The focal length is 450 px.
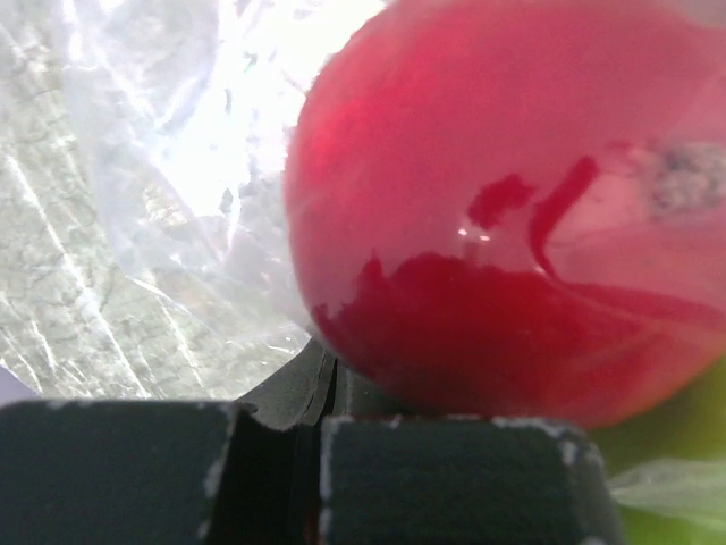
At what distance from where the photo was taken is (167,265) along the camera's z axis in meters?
0.164

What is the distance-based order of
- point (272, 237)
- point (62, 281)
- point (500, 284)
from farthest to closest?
point (62, 281)
point (272, 237)
point (500, 284)

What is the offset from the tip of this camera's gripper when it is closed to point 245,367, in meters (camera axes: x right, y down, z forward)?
(-0.044, 0.022, 0.043)

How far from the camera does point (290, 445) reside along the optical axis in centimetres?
4.8

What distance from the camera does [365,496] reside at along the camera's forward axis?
3.0cm

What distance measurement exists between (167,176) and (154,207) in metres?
0.014

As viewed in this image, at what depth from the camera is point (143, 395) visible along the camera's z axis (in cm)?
22.8

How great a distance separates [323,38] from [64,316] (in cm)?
17.5

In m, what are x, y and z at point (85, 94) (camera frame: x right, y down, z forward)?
(-0.080, -0.052, 0.127)

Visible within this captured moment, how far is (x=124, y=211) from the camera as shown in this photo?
15.2cm

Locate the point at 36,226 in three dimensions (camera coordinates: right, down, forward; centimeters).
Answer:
(-12.3, -1.9, 16.7)

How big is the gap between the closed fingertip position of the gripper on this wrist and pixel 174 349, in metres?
0.091

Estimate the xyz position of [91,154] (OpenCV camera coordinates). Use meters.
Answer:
(-0.086, -0.038, 0.140)

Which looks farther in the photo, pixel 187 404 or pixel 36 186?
pixel 36 186

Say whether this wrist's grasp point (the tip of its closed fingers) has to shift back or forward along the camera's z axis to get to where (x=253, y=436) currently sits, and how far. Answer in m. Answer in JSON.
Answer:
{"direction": "back", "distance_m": 0.109}

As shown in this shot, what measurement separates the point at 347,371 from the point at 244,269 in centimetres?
7.5

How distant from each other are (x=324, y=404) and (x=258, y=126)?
0.079 metres

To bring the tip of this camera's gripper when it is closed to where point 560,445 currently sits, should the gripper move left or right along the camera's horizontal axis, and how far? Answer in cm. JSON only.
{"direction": "right", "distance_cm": 2.0}

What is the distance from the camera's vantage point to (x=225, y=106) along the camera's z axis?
12.0cm

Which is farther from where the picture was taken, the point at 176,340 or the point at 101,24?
the point at 176,340

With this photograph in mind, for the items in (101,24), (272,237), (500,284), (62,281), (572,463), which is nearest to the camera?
(572,463)

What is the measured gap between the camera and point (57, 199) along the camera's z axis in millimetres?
156

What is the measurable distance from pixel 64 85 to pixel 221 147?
4.9 cm

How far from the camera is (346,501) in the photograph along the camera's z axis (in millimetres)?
30

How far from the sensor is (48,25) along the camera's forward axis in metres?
0.117

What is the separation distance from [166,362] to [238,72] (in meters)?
0.142

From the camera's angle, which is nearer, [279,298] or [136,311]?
[279,298]
